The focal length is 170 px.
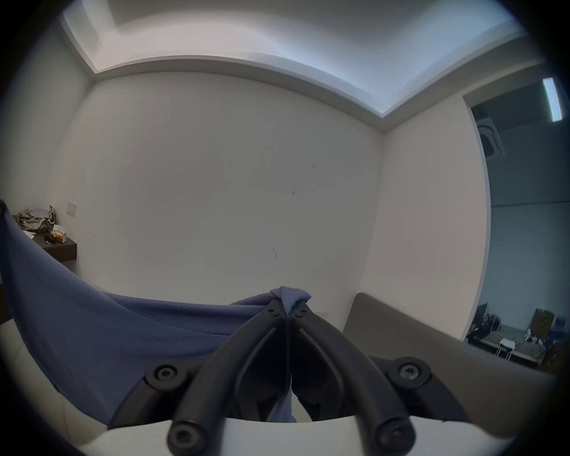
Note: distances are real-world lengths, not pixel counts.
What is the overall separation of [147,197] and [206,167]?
44.8 cm

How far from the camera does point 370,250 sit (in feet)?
3.87

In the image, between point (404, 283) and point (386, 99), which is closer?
point (404, 283)

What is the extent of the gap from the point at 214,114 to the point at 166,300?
1274mm

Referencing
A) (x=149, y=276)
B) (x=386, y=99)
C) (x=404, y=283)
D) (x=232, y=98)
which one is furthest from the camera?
(x=386, y=99)

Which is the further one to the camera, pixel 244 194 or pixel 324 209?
pixel 324 209

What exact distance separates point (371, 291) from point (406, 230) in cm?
46.6

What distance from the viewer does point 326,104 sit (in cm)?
114.4

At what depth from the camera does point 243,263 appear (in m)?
1.01

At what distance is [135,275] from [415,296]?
1.69 meters

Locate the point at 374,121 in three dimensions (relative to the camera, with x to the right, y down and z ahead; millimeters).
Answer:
(751, -893, 1166)

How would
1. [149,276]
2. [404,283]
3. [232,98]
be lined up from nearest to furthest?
[404,283] → [149,276] → [232,98]

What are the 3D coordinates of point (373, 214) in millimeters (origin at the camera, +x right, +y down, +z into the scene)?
(660, -103, 1199)

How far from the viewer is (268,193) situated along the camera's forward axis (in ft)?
3.43

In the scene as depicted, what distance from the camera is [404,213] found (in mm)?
942

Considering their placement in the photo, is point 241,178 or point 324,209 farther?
point 324,209

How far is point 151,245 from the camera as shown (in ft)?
2.92

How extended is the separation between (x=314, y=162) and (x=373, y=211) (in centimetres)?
56.8

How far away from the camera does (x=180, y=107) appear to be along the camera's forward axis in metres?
0.92

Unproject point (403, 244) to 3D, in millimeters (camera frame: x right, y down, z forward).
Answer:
(716, 98, 893)

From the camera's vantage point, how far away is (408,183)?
94.1 cm

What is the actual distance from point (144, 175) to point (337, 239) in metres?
1.37

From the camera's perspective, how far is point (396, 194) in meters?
1.05
